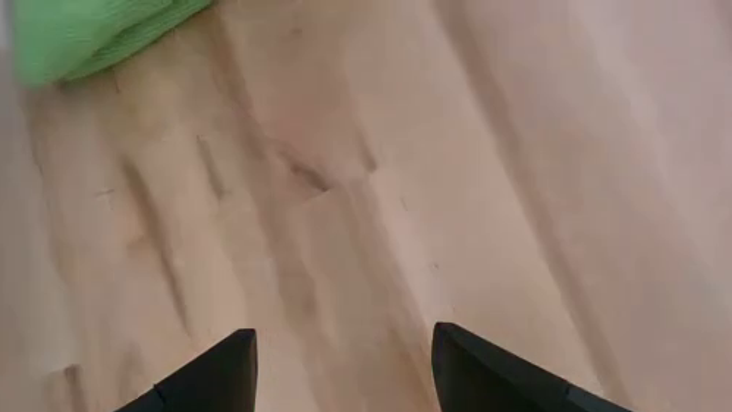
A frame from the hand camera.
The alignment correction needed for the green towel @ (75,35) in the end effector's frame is 0.119 m left and 0.083 m up.
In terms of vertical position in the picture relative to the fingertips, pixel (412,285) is further up.
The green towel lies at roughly 0.220 m from the camera.
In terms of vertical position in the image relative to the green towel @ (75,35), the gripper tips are further down.
